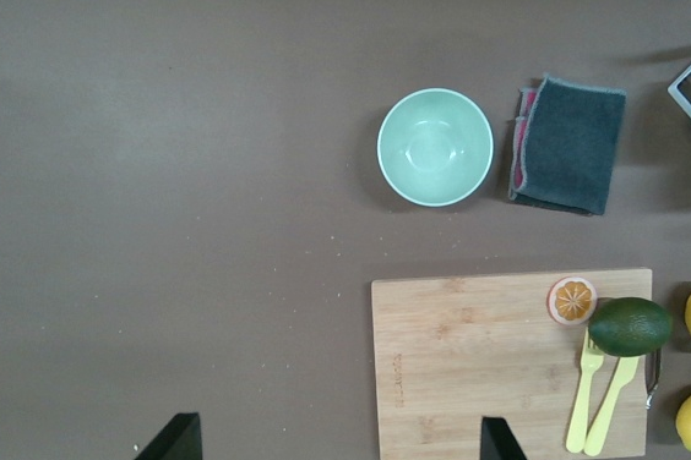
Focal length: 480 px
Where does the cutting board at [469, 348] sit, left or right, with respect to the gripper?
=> right
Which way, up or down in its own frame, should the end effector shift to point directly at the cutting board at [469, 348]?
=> down
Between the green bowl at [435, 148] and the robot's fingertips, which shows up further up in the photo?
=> the green bowl at [435, 148]
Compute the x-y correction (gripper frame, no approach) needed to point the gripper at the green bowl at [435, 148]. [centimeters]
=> right: 8.0 cm, then up: 13.5 cm
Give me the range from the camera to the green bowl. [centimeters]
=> 52.9 cm
